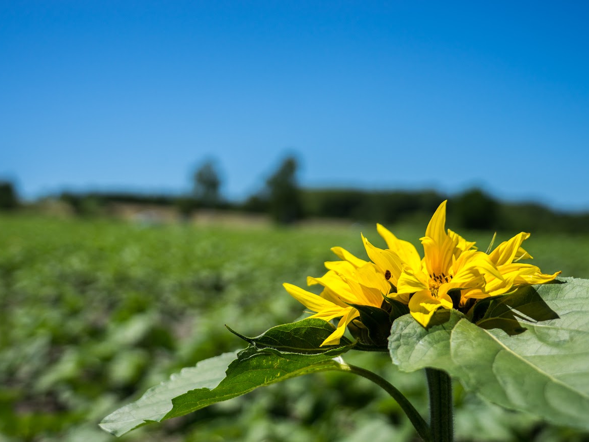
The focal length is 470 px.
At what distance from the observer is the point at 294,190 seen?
230 feet

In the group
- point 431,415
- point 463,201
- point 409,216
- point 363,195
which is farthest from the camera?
point 363,195

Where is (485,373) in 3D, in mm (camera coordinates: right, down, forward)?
(179, 142, 435)

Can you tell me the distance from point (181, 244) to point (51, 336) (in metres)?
10.1

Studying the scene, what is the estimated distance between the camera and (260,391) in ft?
11.5

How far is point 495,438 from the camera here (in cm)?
236

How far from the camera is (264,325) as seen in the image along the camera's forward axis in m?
4.41

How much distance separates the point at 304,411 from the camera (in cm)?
303

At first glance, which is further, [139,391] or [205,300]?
[205,300]

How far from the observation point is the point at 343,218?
2820 inches

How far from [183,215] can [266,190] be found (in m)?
13.4

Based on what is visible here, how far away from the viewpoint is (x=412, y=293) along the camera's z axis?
59 centimetres

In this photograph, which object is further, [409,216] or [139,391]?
[409,216]

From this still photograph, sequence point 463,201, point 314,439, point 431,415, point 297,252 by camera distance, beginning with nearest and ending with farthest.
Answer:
1. point 431,415
2. point 314,439
3. point 297,252
4. point 463,201

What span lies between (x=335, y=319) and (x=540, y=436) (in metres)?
2.49

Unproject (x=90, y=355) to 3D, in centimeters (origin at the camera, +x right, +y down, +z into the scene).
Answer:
(-163, 108, 373)

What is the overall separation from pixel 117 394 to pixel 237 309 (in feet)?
6.05

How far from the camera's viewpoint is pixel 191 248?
42.6 feet

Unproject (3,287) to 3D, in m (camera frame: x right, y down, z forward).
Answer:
(-4.65, 1.06, 7.41)

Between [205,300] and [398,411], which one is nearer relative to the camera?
[398,411]

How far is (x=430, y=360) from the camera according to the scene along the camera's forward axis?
0.47 m

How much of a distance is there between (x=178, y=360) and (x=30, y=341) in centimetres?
160

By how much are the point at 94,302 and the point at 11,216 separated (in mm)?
29712
